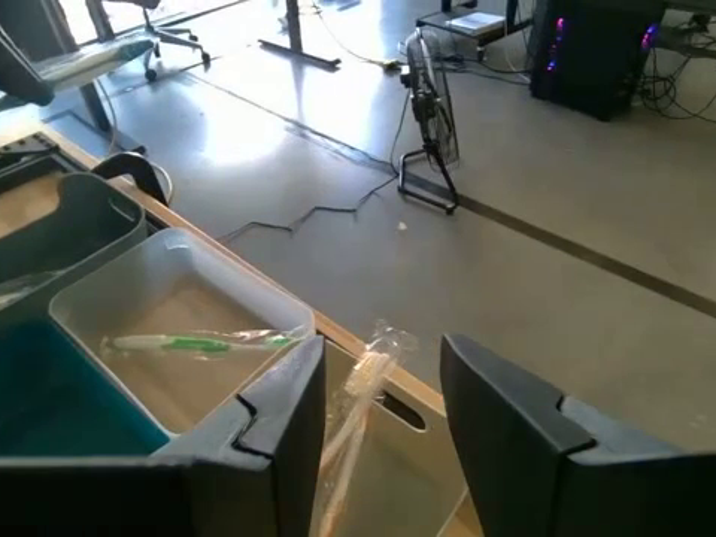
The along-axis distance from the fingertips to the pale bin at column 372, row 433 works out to 14.8cm.
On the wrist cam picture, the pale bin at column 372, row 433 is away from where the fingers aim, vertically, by 14.6cm down.
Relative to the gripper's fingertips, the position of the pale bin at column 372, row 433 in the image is lower.
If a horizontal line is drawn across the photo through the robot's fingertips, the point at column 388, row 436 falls below it.
